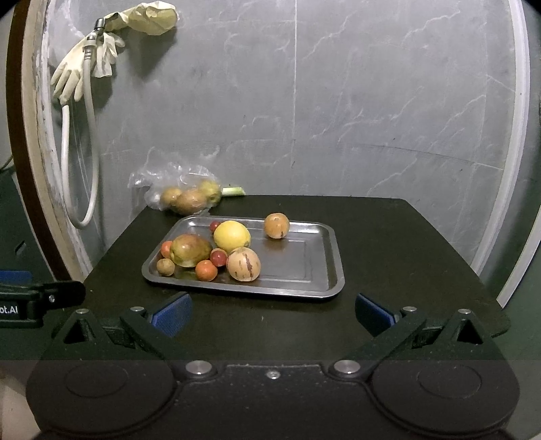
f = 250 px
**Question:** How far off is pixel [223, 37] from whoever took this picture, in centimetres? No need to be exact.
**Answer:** 44 centimetres.

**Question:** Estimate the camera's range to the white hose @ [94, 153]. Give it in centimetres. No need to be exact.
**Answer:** 51 centimetres.

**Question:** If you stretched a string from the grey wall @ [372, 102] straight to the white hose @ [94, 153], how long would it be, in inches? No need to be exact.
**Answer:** 28 inches.

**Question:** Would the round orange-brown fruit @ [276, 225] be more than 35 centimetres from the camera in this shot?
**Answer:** Yes.

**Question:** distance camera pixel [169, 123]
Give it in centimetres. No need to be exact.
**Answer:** 54 centimetres.

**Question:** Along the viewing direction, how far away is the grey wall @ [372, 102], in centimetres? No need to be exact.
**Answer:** 53 centimetres.

